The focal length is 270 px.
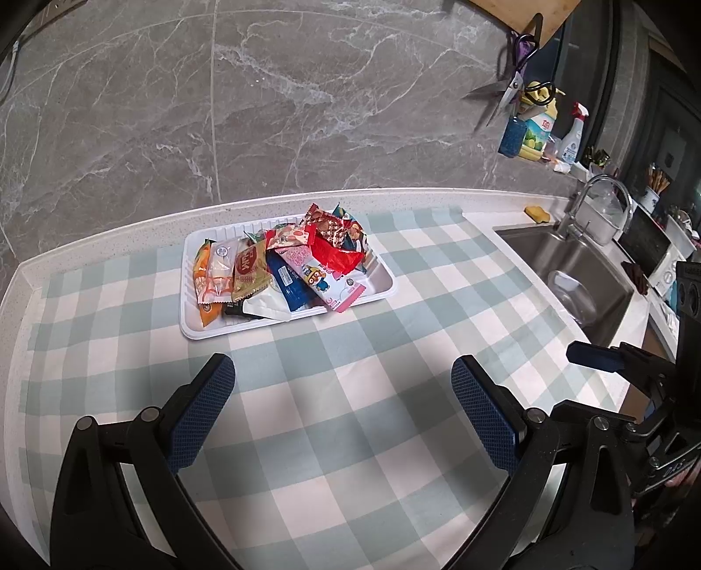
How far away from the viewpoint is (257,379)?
0.302 m

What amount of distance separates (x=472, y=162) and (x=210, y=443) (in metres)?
0.804

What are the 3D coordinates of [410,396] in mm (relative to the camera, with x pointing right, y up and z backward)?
(83, -137, -306)

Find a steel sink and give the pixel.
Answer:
(582, 280)

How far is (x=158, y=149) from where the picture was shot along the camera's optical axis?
32.0cm

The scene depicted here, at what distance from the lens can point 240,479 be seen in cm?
20.5

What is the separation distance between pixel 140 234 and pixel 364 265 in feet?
1.339

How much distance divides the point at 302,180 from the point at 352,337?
31.1 centimetres

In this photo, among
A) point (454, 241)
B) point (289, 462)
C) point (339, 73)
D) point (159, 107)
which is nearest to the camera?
point (289, 462)

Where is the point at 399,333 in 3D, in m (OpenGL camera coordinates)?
(0.082, -0.070, -0.382)

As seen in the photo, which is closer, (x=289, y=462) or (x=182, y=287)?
(x=289, y=462)

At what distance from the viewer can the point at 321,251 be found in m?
0.391

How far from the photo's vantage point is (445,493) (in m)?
0.223

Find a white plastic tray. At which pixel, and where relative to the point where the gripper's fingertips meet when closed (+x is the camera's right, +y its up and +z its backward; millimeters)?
(386,273), offset (68, 53, -290)

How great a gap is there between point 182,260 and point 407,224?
484mm

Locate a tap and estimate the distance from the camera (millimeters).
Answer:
(569, 218), 857 millimeters

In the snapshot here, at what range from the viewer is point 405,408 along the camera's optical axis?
0.961 feet

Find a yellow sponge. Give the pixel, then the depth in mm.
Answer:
(536, 215), 847 mm

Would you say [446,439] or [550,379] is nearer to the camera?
[446,439]

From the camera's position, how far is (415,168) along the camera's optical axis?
565 millimetres

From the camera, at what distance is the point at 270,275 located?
0.340m

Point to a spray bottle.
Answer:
(574, 136)
